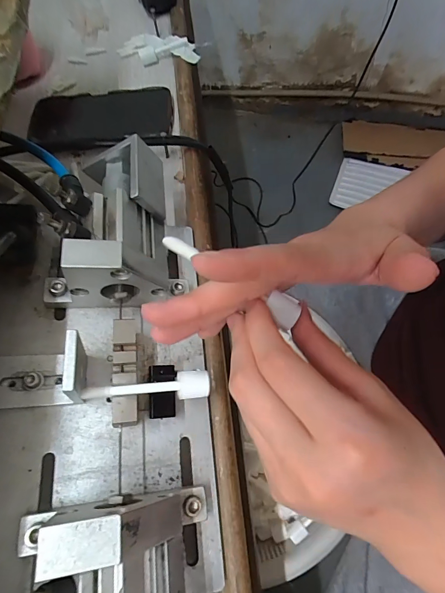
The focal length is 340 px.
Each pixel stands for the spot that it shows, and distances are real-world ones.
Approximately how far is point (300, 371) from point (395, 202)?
17.5 cm

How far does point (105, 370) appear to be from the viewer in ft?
0.832

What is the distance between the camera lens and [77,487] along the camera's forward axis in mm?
221

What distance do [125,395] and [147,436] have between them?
0.044m

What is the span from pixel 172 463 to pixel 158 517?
0.190 ft

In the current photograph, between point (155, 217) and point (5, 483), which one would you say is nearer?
point (5, 483)

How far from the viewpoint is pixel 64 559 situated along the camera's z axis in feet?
0.501

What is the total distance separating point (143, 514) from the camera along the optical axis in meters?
0.177

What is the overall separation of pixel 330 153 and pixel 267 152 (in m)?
0.377

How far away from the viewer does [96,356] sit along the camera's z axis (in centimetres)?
25.7

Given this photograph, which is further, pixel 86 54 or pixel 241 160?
pixel 241 160

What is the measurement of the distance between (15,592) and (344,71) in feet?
5.115

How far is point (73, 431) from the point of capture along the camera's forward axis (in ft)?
0.763

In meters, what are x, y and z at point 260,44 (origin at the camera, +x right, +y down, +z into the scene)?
(0.138, -0.920, 1.237)

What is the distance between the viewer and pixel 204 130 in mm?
1339

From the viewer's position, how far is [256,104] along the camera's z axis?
57.29 inches

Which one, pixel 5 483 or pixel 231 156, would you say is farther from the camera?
pixel 231 156

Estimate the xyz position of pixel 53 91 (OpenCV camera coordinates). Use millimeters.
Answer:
(-219, -266, 439)

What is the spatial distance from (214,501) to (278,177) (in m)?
1.280

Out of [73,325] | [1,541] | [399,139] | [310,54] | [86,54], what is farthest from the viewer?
[399,139]

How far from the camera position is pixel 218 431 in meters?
0.262

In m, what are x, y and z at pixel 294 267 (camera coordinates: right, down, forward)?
(0.031, -0.012, 0.146)

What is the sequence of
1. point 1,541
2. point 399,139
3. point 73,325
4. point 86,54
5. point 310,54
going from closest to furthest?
point 1,541 < point 73,325 < point 86,54 < point 310,54 < point 399,139
